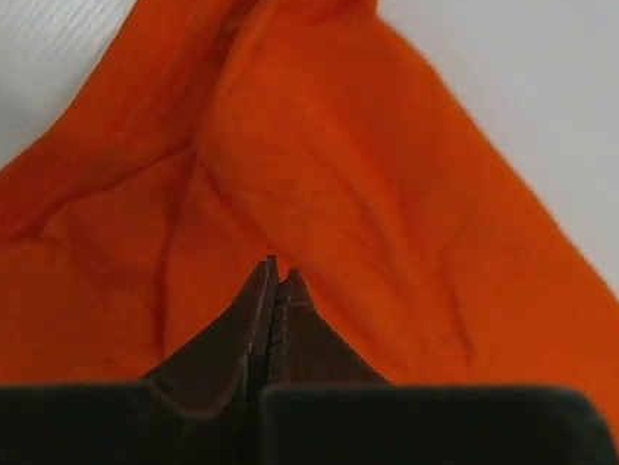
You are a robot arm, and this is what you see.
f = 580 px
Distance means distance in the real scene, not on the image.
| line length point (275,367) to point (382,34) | 0.117 metres. |
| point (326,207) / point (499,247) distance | 0.066 metres. |
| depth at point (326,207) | 0.157 metres. |
